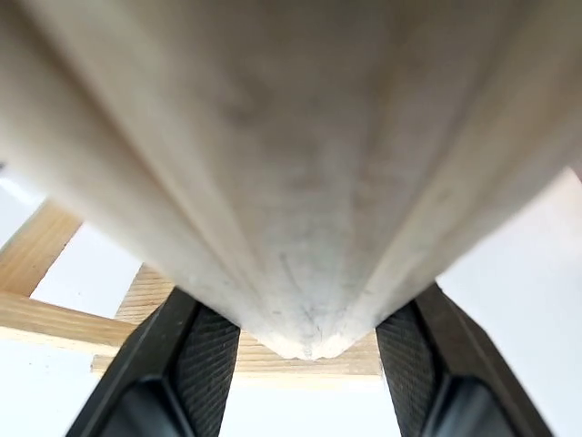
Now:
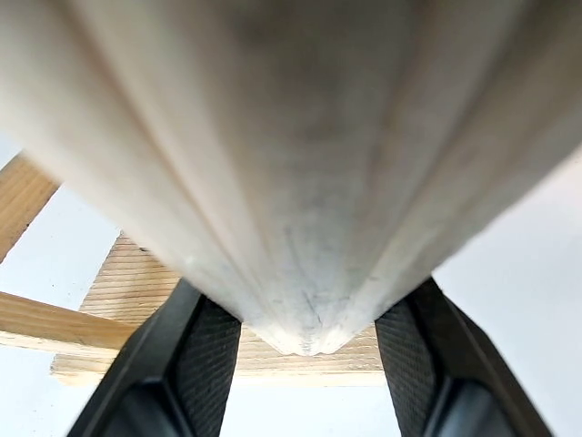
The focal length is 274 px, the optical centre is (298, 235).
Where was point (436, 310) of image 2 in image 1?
on the gripper
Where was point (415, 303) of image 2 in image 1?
on the gripper
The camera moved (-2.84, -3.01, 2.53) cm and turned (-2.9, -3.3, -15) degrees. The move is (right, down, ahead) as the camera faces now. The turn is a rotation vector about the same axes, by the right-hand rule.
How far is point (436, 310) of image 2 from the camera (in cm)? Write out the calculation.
Match in image 1: it moves with the camera, so can't triangulate
Depth: about 6.2 cm
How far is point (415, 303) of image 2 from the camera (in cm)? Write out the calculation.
Match in image 1: it moves with the camera, so can't triangulate
Depth: about 6.3 cm
